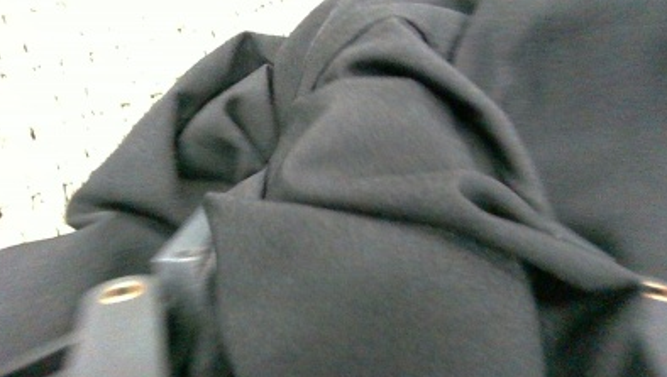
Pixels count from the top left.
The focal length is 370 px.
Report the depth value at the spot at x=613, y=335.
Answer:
66 mm.
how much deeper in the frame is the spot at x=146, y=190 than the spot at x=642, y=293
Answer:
31 mm.
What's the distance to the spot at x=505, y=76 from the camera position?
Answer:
120 mm.
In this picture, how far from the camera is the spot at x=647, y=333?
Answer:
63 mm.
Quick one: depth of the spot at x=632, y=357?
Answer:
62 mm.
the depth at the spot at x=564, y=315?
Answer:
71 mm.
